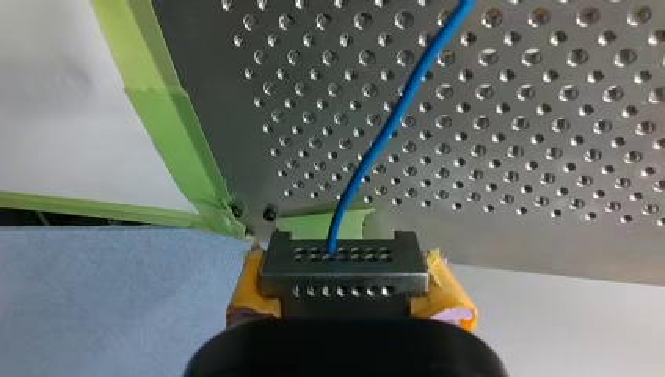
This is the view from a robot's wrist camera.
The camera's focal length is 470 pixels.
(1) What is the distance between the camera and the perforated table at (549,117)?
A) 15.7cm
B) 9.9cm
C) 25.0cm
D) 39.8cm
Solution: C
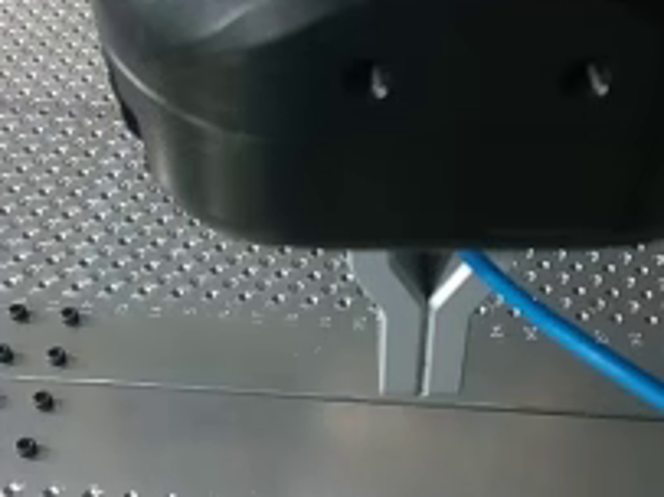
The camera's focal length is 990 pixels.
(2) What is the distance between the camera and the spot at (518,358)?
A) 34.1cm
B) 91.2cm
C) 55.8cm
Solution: C
